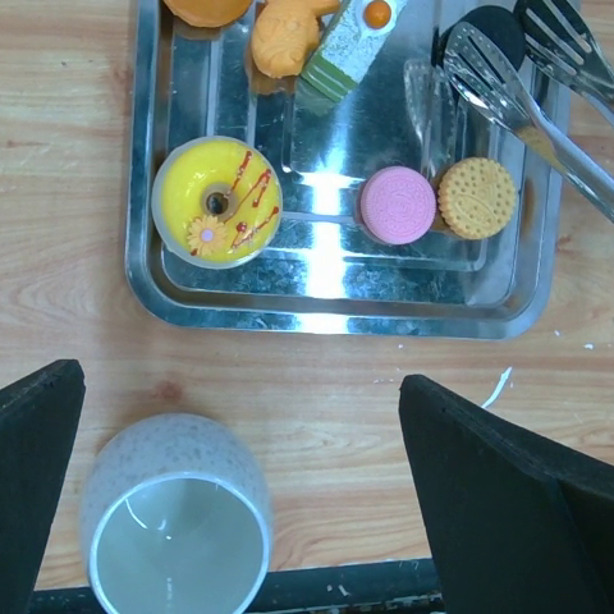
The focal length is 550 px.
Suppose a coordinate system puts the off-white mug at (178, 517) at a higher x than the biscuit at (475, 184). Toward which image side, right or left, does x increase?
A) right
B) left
B
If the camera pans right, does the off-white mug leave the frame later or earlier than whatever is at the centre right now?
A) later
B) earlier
B
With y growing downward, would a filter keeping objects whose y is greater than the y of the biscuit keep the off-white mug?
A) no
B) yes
B
